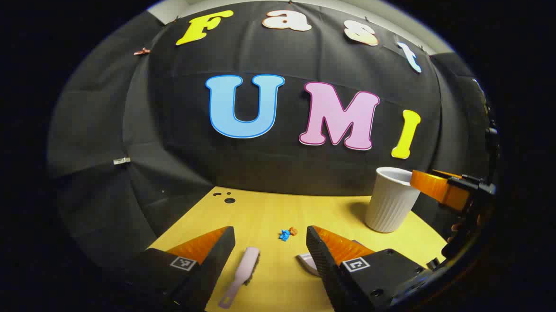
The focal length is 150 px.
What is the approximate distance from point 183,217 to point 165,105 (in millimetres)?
598

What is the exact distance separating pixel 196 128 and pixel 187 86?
0.747 feet

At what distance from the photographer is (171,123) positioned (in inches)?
23.24

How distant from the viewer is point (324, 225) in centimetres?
52.1

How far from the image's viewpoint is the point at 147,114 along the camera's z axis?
0.54 meters

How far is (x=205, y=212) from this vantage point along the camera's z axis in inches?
21.74

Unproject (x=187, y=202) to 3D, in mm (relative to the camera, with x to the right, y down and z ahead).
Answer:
(-508, 298, 710)

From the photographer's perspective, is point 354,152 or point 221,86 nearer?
point 221,86

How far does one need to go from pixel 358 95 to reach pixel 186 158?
34.03 inches

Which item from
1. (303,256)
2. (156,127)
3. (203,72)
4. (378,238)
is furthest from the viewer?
(156,127)

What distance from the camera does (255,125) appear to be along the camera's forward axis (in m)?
0.59

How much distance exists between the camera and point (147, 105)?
52.5 cm

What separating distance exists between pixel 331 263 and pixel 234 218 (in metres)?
0.55

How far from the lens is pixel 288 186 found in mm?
728

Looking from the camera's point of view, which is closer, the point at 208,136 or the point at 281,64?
the point at 281,64

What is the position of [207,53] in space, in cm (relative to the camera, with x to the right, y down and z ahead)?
(-29.1, -50.6, 45.1)

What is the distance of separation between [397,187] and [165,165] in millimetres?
1016

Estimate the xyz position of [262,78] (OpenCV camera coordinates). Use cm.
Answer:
(-5.6, -33.9, 50.7)

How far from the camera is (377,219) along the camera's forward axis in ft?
1.43

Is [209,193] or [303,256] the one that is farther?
[209,193]

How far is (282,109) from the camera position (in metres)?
0.57

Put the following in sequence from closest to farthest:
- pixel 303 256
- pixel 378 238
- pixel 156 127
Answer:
pixel 303 256
pixel 378 238
pixel 156 127

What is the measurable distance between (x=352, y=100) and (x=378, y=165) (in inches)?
15.65
